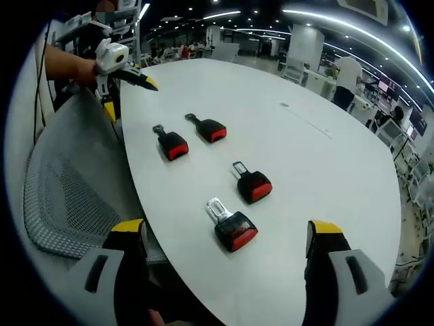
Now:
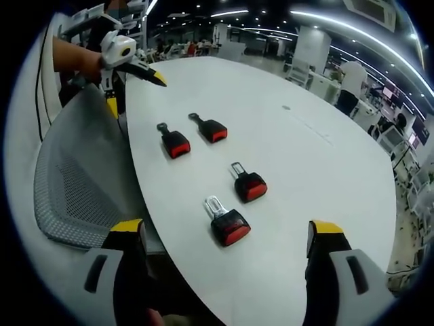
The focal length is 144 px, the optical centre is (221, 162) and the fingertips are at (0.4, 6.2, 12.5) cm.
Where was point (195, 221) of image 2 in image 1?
[197, 226]
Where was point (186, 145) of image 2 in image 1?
[184, 145]
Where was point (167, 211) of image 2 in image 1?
[167, 217]
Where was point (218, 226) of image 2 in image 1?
[222, 231]
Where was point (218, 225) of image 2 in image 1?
[222, 230]
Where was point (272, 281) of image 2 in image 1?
[280, 284]
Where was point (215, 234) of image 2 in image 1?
[220, 239]
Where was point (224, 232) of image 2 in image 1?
[230, 236]
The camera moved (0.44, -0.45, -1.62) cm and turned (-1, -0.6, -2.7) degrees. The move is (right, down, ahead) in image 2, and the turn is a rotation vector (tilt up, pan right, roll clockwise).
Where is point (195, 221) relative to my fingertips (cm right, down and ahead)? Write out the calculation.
Same point in image 1: (197, 226)
Lens distortion: small
Without the rotation = (197, 226) rotated by (1, 0.6, 2.7) degrees = (196, 222)
Parallax in x = 196 - 195 = 1 px, too small to triangulate
Depth: about 23.2 cm
Right of the camera: about -4.4 cm
Down from the camera: about 10.1 cm
Offset = (right, down, depth) - fingertips = (-4.4, 10.1, 23.2) - (0.4, 6.2, 12.5) = (-4.8, 3.9, 10.7) cm
Between the fingers? no
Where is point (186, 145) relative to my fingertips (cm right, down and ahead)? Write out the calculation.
Same point in image 1: (184, 145)
Lens distortion: small
Without the rotation = (184, 145) rotated by (1, 0.6, 2.7) degrees = (186, 141)
Parallax in y = 141 - 145 = -4 px, too small to triangulate
Depth: about 32.9 cm
Right of the camera: about -8.0 cm
Down from the camera: about -4.2 cm
Offset = (right, down, depth) - fingertips = (-8.0, -4.2, 32.9) - (0.4, 6.2, 12.5) = (-8.4, -10.4, 20.4) cm
Between the fingers? no
